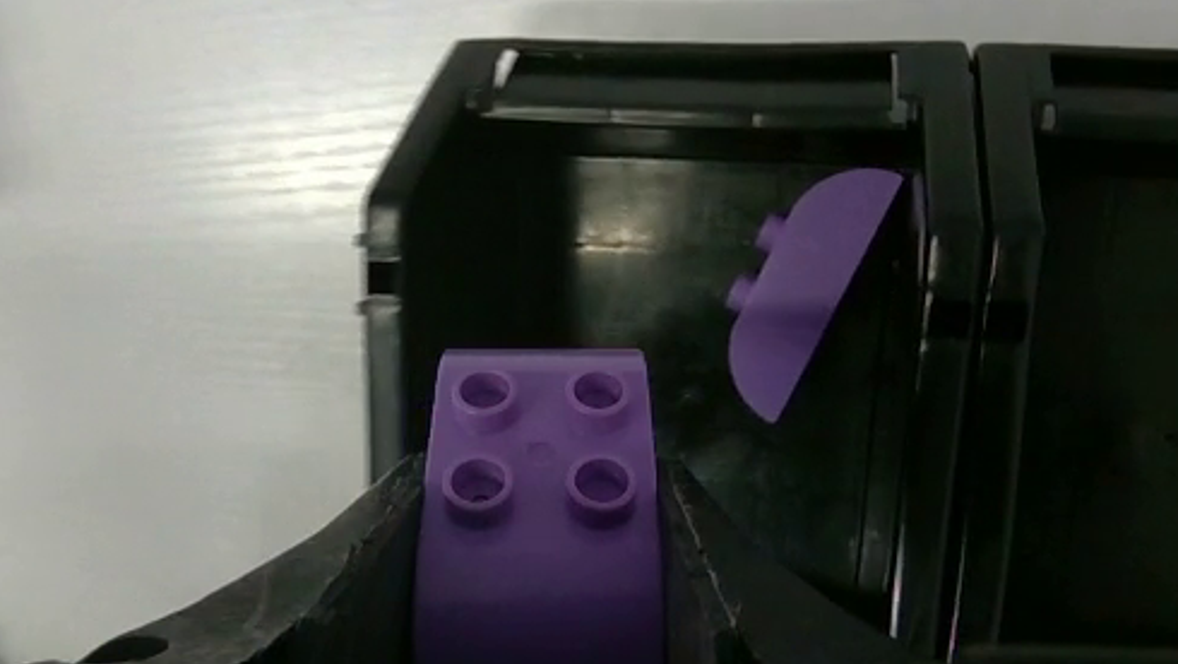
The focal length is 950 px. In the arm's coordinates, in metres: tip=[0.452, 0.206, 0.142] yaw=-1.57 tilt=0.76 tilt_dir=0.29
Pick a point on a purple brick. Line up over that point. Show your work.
Purple brick: at (537, 576)
Where the gripper would land: (545, 481)
Offset right in the image ≈ 0.009 m
Offset up in the image ≈ -0.003 m
Image right, in the arm's axes = (cos(yaw), sin(yaw)) = (cos(-1.57), sin(-1.57)) = (0.001, -1.000)
Image up, in the arm's axes = (-sin(yaw), cos(yaw)) = (1.000, 0.001)
Move = offset right × image right + offset up × image up = 0.009 × (0.001, -1.000) + (-0.003) × (1.000, 0.001) = (-0.003, -0.009) m
New position = tip + move = (0.452, 0.206) + (-0.003, -0.009) = (0.449, 0.197) m
Length of the move = √((-0.003)² + (-0.009)²) = 0.009 m
Lined up already (within 0.02 m)? 0.009 < 0.02, so yes
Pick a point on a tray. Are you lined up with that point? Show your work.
Tray: at (669, 63)
Where the gripper would land: (545, 481)
Offset right in the image ≈ 0.004 m
Offset up in the image ≈ 0.076 m
Image right, in the arm's axes = (cos(yaw), sin(yaw)) = (cos(-1.57), sin(-1.57)) = (0.001, -1.000)
Image up, in the arm's axes = (-sin(yaw), cos(yaw)) = (1.000, 0.001)
Move = offset right × image right + offset up × image up = 0.004 × (0.001, -1.000) + 0.076 × (1.000, 0.001) = (0.076, -0.004) m
New position = tip + move = (0.452, 0.206) + (0.076, -0.004) = (0.528, 0.202) m
Length of the move = √(0.076² + (-0.004)²) = 0.076 m
Lined up (within 0.02 m)? 0.076 ≥ 0.02, so no
